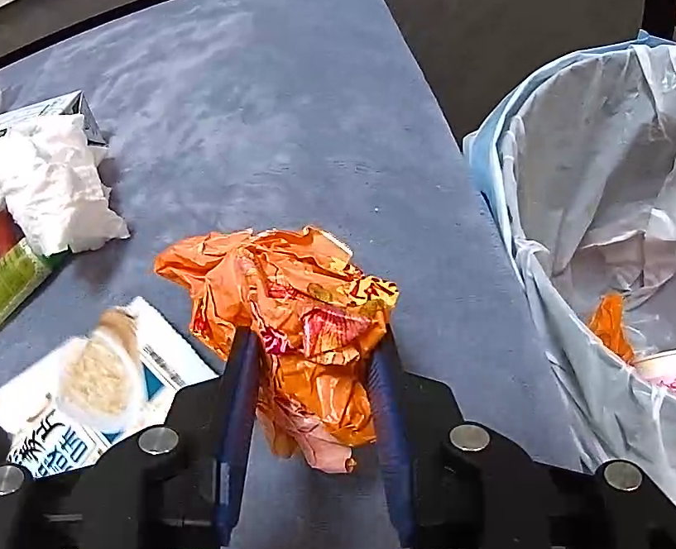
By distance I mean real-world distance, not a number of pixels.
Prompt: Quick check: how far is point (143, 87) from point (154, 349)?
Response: 232 mm

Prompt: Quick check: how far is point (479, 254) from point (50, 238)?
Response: 179 mm

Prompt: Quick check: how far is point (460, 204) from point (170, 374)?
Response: 139 mm

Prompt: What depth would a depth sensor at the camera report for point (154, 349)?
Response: 186 mm

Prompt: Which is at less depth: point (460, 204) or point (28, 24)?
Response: point (460, 204)

